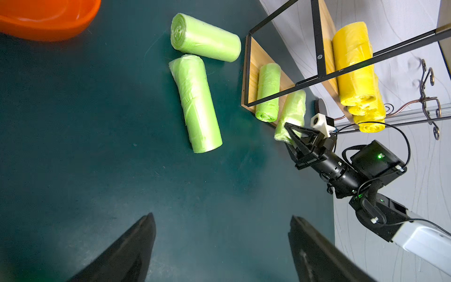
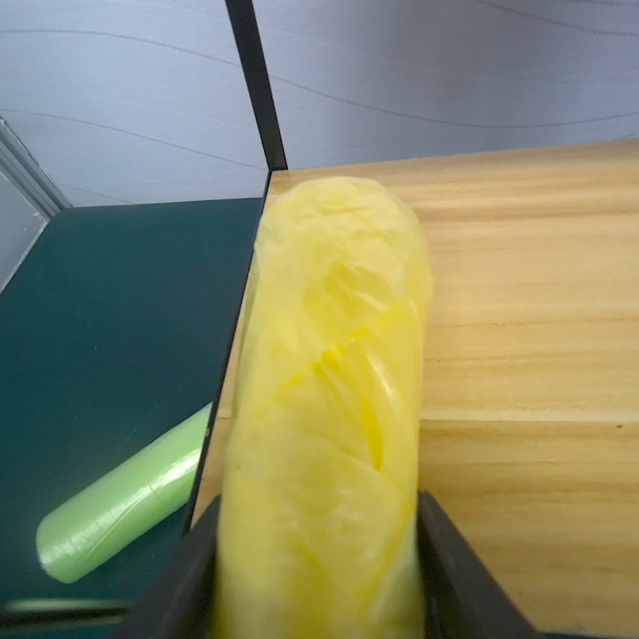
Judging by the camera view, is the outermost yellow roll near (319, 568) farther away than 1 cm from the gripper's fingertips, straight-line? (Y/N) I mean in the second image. Y
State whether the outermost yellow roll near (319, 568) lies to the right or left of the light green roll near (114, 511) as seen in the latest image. Right
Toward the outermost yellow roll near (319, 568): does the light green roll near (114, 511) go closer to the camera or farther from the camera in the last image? Closer
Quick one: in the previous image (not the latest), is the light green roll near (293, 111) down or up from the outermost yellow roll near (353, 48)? Down
